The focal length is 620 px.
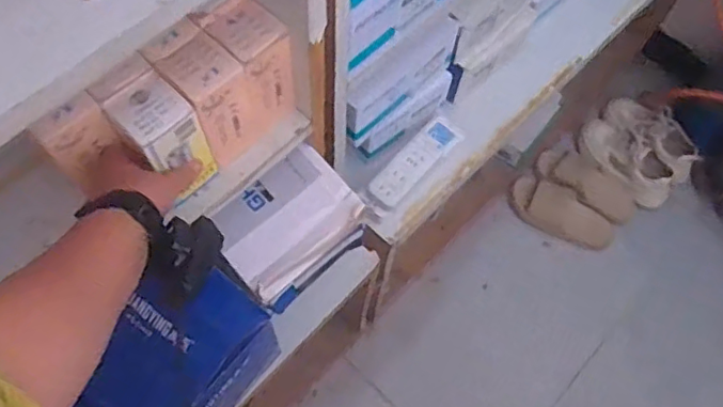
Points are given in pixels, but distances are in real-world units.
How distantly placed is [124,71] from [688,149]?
134.2 centimetres

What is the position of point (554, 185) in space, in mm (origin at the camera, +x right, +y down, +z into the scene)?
(458, -43, 1466)

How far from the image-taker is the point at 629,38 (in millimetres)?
1528

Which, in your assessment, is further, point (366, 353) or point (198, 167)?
point (366, 353)

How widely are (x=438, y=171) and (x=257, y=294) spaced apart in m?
0.384

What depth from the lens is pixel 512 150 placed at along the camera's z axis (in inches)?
53.87

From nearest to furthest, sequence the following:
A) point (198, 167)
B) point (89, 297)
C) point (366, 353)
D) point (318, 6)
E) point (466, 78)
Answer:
point (89, 297) < point (318, 6) < point (198, 167) < point (466, 78) < point (366, 353)

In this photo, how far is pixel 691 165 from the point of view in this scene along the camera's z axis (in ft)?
4.783

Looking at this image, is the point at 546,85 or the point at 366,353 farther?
the point at 366,353

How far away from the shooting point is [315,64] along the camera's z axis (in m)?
0.578

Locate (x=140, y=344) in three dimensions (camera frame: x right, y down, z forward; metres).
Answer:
(-0.223, 0.142, 0.639)

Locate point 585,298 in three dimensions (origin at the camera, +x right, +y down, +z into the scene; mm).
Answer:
(518, 219, 1438)

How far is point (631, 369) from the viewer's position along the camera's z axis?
4.542 ft

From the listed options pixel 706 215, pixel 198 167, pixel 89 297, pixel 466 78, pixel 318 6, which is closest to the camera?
pixel 89 297

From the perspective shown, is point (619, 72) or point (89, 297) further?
point (619, 72)

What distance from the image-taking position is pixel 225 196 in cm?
63.1

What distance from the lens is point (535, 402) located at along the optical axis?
1320 millimetres

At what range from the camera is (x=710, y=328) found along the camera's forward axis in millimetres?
1406

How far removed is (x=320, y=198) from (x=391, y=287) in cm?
67.6

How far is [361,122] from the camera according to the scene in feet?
2.657

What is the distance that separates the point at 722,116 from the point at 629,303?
0.474 metres

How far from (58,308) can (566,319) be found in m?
1.241

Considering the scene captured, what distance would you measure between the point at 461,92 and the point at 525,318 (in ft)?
2.084
